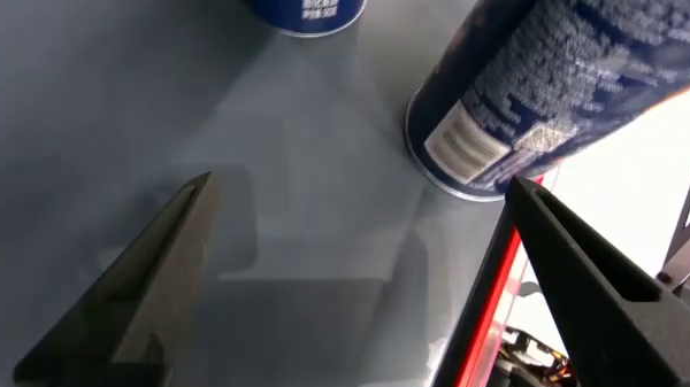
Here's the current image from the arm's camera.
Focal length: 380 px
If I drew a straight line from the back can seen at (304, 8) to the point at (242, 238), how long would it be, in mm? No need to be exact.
105
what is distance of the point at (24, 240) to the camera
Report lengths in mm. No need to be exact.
141
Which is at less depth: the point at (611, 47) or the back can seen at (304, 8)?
point at (611, 47)
